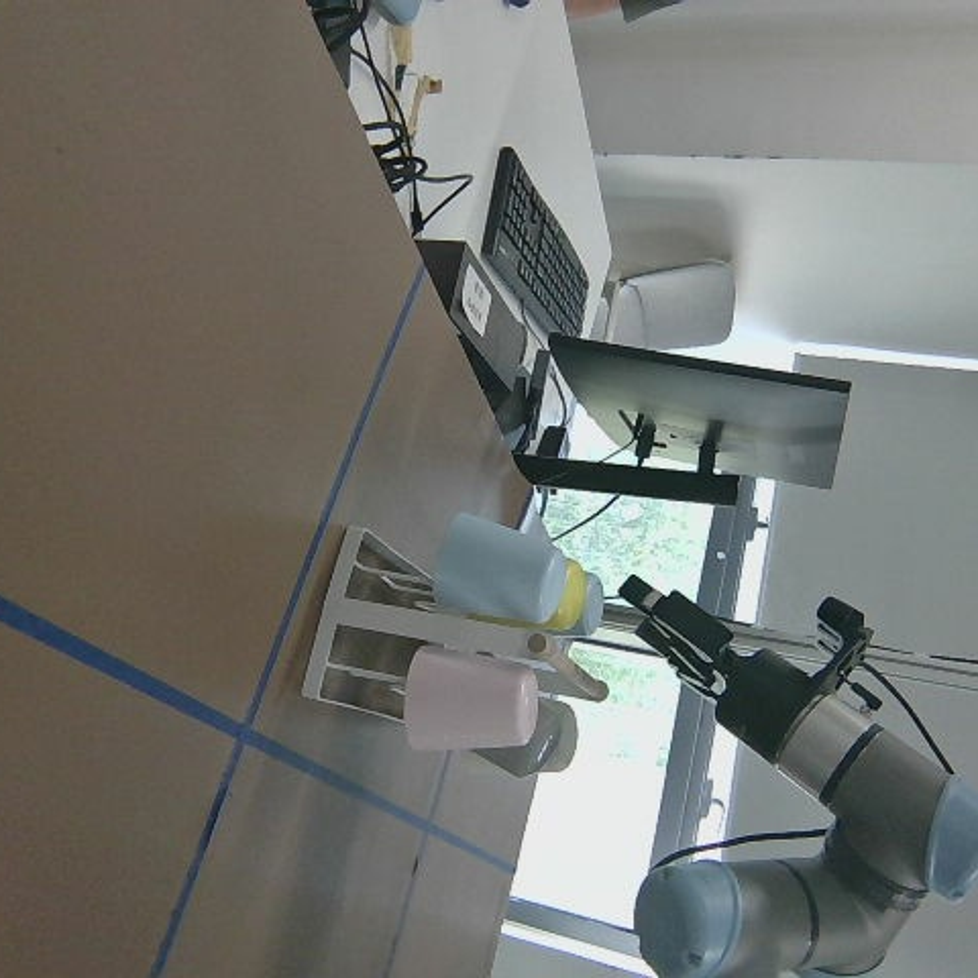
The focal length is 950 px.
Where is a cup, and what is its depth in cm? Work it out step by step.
Location: (467, 701)
Edge pixels: (406, 697), (536, 697)
Apparent size = 536 − 406 = 130 px
Real size ≈ 9.2 cm
Depth = focal length × real size ÷ apparent size = 950 × 9.2 ÷ 130 = 67.2 cm
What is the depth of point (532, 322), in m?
1.363
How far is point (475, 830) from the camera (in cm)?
111.8
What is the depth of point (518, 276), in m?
1.259
